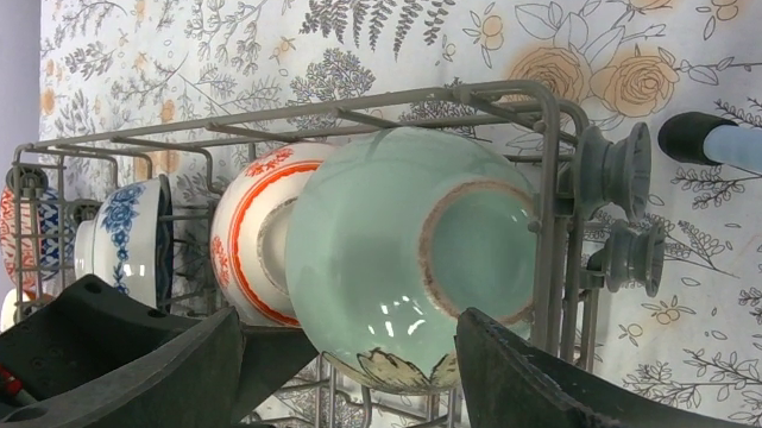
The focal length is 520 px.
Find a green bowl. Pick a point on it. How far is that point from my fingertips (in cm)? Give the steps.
Where the fingertips would meet: pixel (348, 317), depth ≈ 14.9 cm
Green bowl: pixel (410, 239), depth ≈ 17.6 cm
Forward = object depth - fingertip depth = 17.6 - 14.9 = 2.7 cm
Right of the fingertips ≈ 2.1 cm
Down from the fingertips ≈ -2.3 cm
Total distance = √(forward² + right² + down²) = √(2.7² + 2.1² + (-2.3)²) = 4.1 cm
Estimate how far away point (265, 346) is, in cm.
22.4
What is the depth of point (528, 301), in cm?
17.7
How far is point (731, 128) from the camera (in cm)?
17.8
